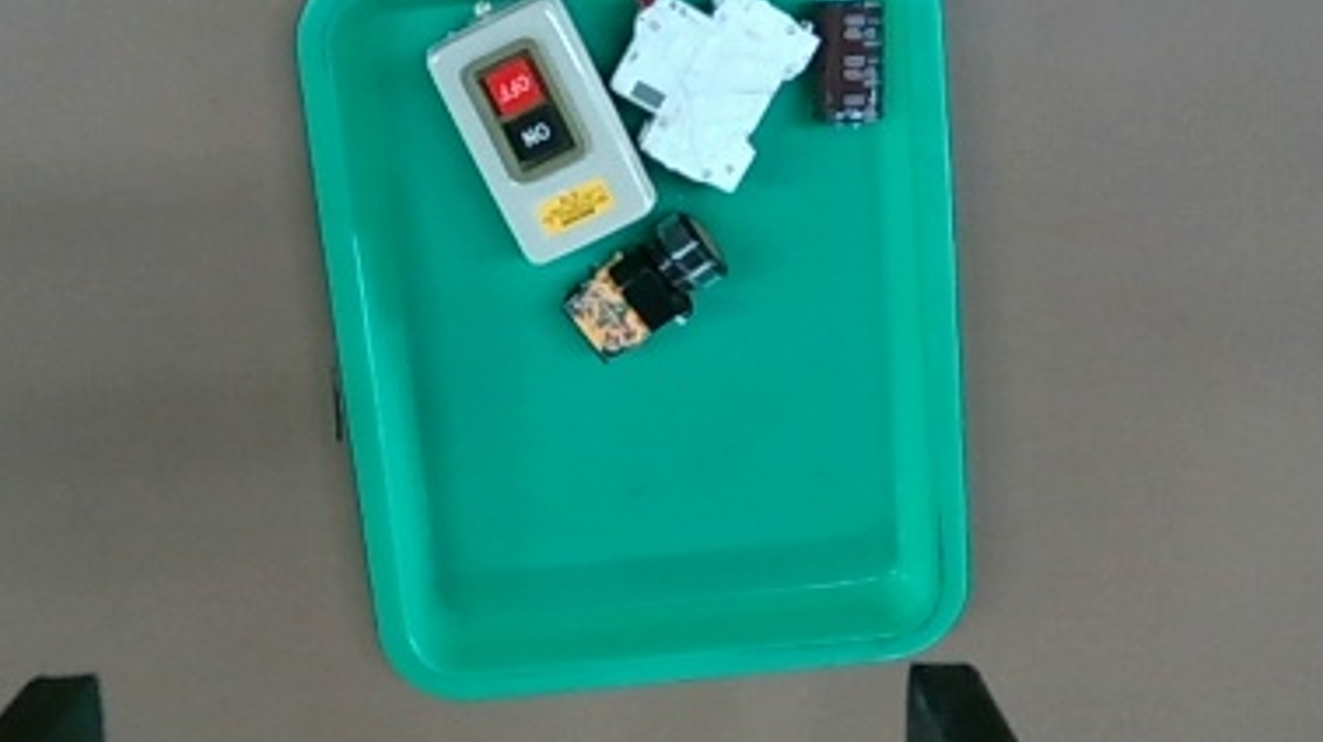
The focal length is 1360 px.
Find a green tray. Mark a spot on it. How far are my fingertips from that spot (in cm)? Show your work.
Where the fingertips would meet: at (513, 696), depth ≈ 16.4 cm
Green tray: at (715, 502), depth ≈ 62.0 cm
Ahead = object depth − fingertip depth = 62.0 − 16.4 = 45.6 cm
Right of the fingertips ≈ 6.4 cm
Down from the fingertips ≈ 8.4 cm
Total distance = √(ahead² + right² + down²) = √(45.6² + 6.4² + 8.4²) = 46.8 cm
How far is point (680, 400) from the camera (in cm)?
61.0
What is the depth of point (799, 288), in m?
0.600
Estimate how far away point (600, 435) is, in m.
0.613
